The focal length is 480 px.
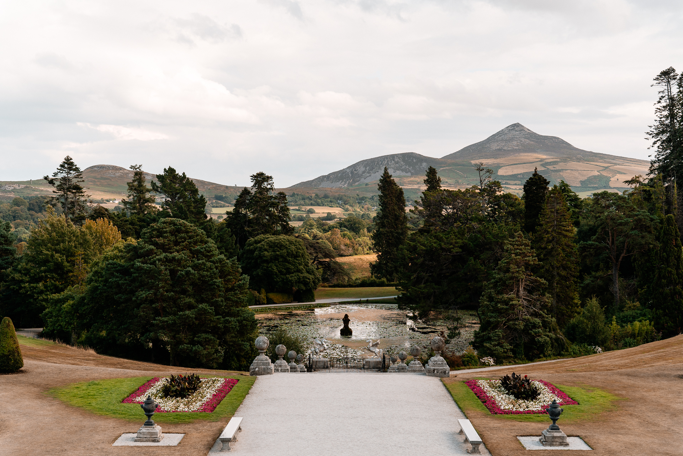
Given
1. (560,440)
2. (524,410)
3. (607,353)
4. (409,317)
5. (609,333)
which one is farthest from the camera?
(409,317)

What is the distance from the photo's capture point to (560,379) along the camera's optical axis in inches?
764

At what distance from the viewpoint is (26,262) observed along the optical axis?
48781 millimetres

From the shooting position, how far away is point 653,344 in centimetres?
2903

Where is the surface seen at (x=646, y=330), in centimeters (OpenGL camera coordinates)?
(2186, -731, -3450)

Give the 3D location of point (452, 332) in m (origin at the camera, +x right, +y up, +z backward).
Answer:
(9.47, -8.92, -41.09)

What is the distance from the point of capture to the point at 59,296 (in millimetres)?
40000

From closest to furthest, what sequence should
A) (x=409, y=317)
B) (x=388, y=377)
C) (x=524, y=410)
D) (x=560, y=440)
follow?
(x=560, y=440) → (x=524, y=410) → (x=388, y=377) → (x=409, y=317)

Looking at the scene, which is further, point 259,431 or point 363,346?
point 363,346

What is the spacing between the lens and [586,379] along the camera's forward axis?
63.9 ft

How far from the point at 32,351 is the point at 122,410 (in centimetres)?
1383

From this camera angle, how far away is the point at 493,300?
34031 millimetres

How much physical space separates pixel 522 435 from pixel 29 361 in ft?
69.1

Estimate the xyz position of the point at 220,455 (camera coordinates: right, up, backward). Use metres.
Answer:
(-3.11, -5.84, -12.39)

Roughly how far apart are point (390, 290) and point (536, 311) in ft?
154

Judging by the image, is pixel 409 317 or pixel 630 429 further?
pixel 409 317

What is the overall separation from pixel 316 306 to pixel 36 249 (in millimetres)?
33515

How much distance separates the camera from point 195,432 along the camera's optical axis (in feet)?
45.8

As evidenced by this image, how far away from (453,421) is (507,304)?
1979 centimetres

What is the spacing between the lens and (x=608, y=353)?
28.2m

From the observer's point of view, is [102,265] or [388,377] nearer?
[388,377]

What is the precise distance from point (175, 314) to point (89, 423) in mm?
17095

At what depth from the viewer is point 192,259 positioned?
111ft
